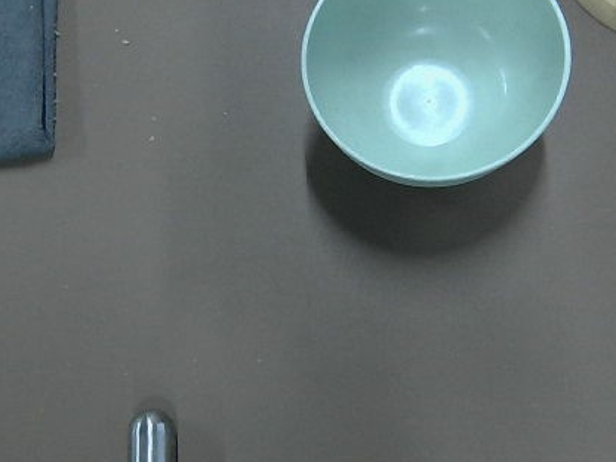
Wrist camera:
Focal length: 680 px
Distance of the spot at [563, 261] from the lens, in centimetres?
approx. 36.7 centimetres
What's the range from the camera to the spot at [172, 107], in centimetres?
approx. 42.1 centimetres
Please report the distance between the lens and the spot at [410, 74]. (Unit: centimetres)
approx. 39.9 centimetres
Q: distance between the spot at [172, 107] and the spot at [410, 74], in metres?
approx. 0.143 metres
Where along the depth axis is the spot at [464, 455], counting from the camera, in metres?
approx. 0.347 metres
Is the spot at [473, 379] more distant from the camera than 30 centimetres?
yes
